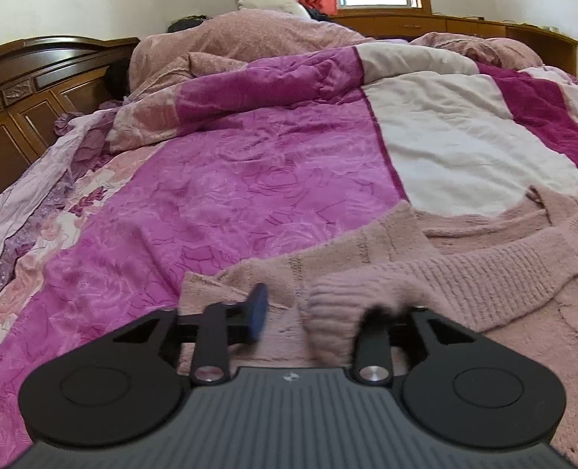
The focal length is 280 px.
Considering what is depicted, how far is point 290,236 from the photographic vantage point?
0.226 meters

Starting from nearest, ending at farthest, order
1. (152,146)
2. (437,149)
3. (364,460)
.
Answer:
(364,460) → (437,149) → (152,146)

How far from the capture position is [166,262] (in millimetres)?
216

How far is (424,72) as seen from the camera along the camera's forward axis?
0.441m

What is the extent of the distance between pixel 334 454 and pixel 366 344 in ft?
0.123

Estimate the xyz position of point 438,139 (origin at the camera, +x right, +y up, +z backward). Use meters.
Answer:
(0.195, 0.122, -0.312)

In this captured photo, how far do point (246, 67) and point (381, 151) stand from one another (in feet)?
1.566

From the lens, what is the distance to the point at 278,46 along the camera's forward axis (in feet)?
2.601

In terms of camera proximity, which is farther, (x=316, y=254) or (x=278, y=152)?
(x=278, y=152)

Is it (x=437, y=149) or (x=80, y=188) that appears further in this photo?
(x=80, y=188)

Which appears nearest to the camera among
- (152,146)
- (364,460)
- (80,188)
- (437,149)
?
(364,460)

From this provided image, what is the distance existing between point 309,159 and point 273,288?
208 millimetres

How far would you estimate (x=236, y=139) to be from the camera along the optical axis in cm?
44.2

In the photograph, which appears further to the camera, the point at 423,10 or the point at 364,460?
the point at 423,10

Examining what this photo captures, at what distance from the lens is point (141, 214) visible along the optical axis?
30.4cm

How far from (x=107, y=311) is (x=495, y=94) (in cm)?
65.3

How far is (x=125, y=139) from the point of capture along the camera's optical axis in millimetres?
553

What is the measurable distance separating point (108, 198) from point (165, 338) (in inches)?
16.36

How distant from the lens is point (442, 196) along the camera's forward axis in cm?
23.2

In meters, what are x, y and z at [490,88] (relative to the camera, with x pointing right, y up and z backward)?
(0.385, 0.275, -0.375)

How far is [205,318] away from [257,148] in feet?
1.128

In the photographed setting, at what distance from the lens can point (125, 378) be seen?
5.4cm

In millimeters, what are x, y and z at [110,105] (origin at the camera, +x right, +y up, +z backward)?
(-865, 615, -1043)
